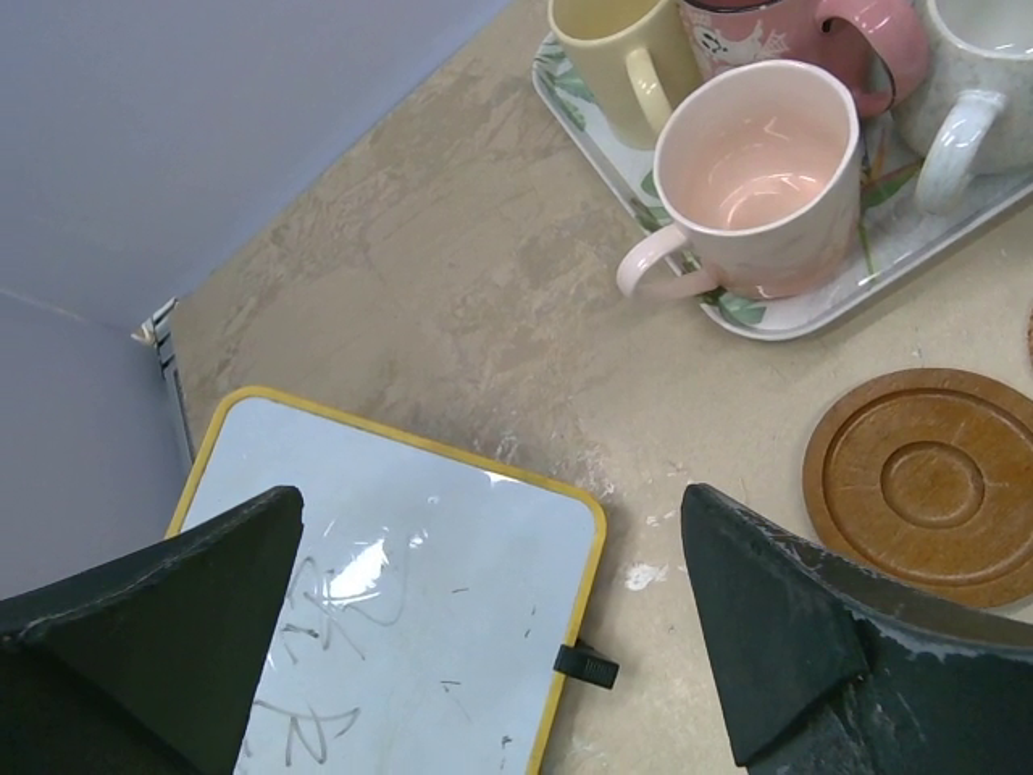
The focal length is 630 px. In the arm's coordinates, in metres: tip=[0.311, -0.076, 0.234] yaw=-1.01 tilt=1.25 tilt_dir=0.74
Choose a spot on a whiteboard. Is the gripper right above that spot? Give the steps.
Whiteboard: at (446, 569)
Where the gripper would land: (698, 575)
Offset right in the image ~ -0.113 m
Offset up in the image ~ 0.002 m
Image right, in the arm's axes = (cos(yaw), sin(yaw)) = (cos(-1.01), sin(-1.01)) = (0.532, -0.847)
Image up, in the arm's axes = (-sin(yaw), cos(yaw)) = (0.847, 0.532)
Move = offset right * image right + offset up * image up = -0.113 * (0.532, -0.847) + 0.002 * (0.847, 0.532) = (-0.058, 0.097) m
Target = tip + move = (0.311, -0.076) + (-0.058, 0.097) = (0.253, 0.021) m
Distance to move = sqrt((-0.058)**2 + 0.097**2) = 0.113 m
Lined up (within 0.02 m)? 0.113 >= 0.02, so no
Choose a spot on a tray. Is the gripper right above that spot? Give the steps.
Tray: at (898, 238)
Where the gripper would land: (698, 575)
Offset right in the image ~ 0.123 m
Offset up in the image ~ 0.161 m
Image right, in the arm's axes = (cos(yaw), sin(yaw)) = (cos(-1.01), sin(-1.01)) = (0.532, -0.847)
Image up, in the arm's axes = (-sin(yaw), cos(yaw)) = (0.847, 0.532)
Move = offset right * image right + offset up * image up = 0.123 * (0.532, -0.847) + 0.161 * (0.847, 0.532) = (0.202, -0.019) m
Target = tip + move = (0.311, -0.076) + (0.202, -0.019) = (0.513, -0.095) m
Distance to move = sqrt(0.202**2 + (-0.019)**2) = 0.203 m
Lined up (within 0.02 m)? 0.203 >= 0.02, so no
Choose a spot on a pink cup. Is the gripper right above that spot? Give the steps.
Pink cup: at (833, 36)
Where the gripper would land: (698, 575)
Offset right in the image ~ 0.106 m
Offset up in the image ~ 0.213 m
Image right, in the arm's axes = (cos(yaw), sin(yaw)) = (cos(-1.01), sin(-1.01)) = (0.532, -0.847)
Image up, in the arm's axes = (-sin(yaw), cos(yaw)) = (0.847, 0.532)
Move = offset right * image right + offset up * image up = 0.106 * (0.532, -0.847) + 0.213 * (0.847, 0.532) = (0.237, 0.024) m
Target = tip + move = (0.311, -0.076) + (0.237, 0.024) = (0.548, -0.052) m
Distance to move = sqrt(0.237**2 + 0.024**2) = 0.238 m
Lined up (within 0.02 m)? 0.238 >= 0.02, so no
